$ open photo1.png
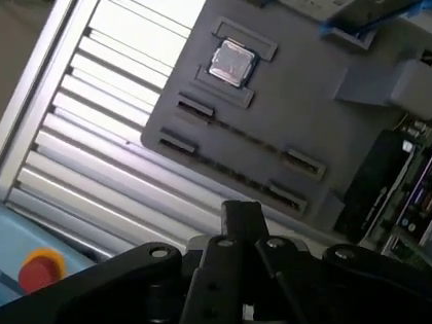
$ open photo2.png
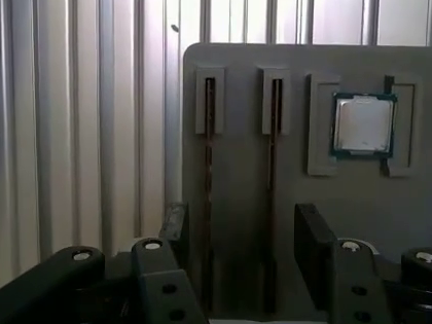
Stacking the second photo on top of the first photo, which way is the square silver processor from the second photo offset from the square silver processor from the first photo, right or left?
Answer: right
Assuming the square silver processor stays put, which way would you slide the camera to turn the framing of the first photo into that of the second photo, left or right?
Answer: left
